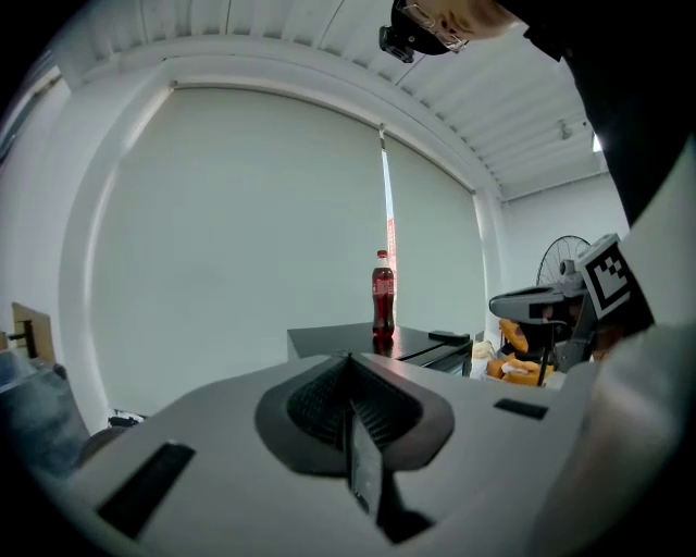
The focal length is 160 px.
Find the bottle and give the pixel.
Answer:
(384, 287)

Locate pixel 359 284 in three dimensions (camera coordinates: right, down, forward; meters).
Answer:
(0.058, 0.047, 0.905)

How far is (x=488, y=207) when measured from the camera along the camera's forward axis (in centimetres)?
177.8

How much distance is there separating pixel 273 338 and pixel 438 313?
1210 millimetres

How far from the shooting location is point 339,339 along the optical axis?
400mm

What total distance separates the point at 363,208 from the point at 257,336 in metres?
0.900

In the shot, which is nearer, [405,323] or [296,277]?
[296,277]

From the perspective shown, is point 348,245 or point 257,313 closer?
point 257,313

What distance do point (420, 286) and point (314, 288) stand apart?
0.770 meters

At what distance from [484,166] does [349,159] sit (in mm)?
2291

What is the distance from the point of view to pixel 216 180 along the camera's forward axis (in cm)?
58.5

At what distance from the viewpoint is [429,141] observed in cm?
123.6

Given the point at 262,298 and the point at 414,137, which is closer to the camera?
the point at 262,298

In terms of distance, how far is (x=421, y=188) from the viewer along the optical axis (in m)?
1.264

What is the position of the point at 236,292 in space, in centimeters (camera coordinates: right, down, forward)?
(-47.9, 6.9, 61.9)

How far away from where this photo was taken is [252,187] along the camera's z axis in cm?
66.7

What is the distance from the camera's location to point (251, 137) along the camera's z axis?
0.659 meters

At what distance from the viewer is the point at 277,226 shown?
2.354ft
